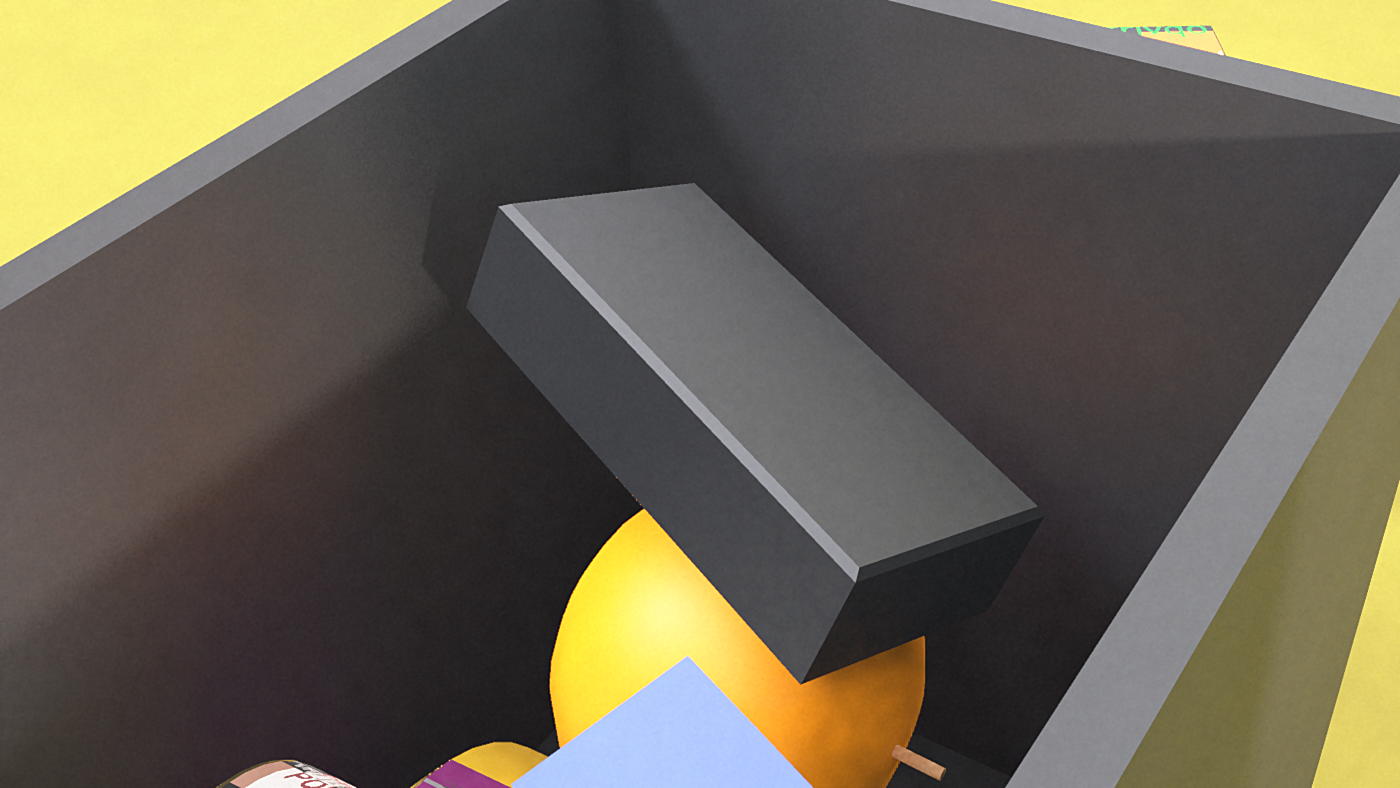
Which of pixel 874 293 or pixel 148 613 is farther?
pixel 874 293

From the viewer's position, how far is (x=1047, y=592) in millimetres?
428

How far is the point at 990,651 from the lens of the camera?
0.451 meters

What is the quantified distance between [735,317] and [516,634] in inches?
6.40

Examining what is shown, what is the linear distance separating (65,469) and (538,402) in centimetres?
14.4

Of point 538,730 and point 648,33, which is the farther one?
point 538,730

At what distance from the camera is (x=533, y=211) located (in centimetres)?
32.9

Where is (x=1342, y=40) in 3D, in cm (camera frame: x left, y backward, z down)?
(-30.2, -81.8, -16.6)

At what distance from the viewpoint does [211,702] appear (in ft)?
1.175

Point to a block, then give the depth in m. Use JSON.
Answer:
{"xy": [750, 423], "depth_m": 0.298}

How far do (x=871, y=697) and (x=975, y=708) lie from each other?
0.157 meters

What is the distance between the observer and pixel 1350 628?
1.249 feet

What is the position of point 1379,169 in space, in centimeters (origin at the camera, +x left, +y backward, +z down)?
(-12.6, -32.2, -4.2)

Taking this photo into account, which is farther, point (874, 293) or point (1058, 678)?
point (1058, 678)

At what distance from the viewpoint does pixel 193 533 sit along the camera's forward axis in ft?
1.106

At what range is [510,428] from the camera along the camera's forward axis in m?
0.422

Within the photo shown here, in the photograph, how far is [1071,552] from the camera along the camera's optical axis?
41.7 cm

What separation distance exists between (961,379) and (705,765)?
0.189 m
